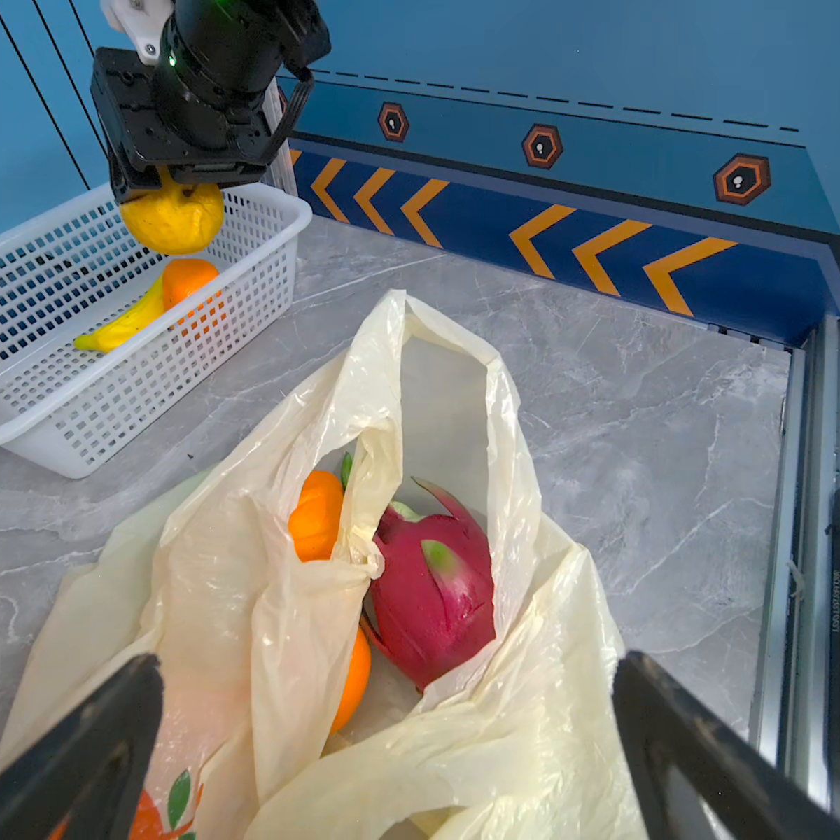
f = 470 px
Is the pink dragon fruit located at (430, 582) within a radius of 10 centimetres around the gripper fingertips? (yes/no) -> no
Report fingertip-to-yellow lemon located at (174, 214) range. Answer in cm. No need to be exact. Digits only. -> 34
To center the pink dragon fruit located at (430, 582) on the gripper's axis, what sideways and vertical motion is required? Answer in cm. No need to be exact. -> right 2; down 10
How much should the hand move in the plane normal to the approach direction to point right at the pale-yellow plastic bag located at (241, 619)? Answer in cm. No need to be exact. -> left 6; down 7
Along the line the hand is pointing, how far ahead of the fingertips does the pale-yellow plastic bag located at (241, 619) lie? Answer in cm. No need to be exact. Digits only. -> 8
